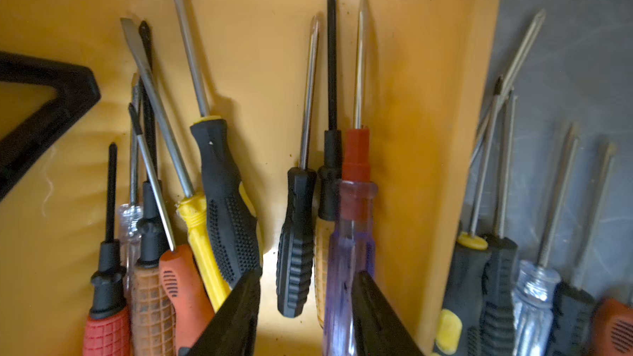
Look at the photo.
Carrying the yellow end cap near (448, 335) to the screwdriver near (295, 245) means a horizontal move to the left in the frame.
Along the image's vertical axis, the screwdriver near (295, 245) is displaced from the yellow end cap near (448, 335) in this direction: up.
